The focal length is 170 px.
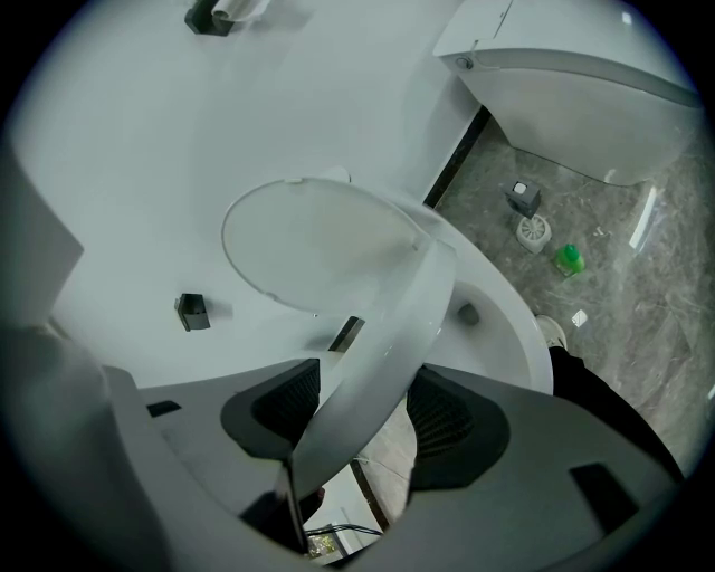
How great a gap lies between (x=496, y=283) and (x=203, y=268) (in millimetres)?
947

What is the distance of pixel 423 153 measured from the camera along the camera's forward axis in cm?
55.9

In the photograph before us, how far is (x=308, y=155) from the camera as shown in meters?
0.452

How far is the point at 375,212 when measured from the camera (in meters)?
0.321

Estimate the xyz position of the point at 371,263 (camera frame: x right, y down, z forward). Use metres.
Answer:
(0.032, -0.047, 0.405)

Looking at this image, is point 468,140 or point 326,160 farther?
point 468,140

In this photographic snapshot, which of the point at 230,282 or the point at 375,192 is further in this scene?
the point at 230,282

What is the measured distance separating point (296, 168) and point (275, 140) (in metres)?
0.110

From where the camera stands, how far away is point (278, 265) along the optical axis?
36.0 cm

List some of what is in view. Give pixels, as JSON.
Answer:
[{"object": "seat ring", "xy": [391, 325]}]

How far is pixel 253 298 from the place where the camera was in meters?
0.779

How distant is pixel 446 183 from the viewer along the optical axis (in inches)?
27.22

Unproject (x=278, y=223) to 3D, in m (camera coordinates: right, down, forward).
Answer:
(-0.154, -0.113, 0.299)

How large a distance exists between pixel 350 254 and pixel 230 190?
45.6 centimetres

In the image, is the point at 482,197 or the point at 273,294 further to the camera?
the point at 482,197

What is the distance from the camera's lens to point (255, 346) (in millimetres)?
1074

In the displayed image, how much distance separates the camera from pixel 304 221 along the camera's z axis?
30.8 centimetres

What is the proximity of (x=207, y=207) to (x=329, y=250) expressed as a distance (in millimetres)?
478
